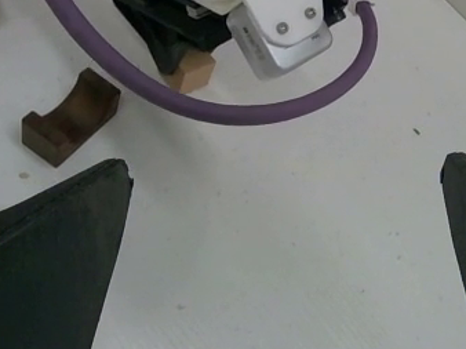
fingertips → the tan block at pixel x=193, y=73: 27.4 centimeters
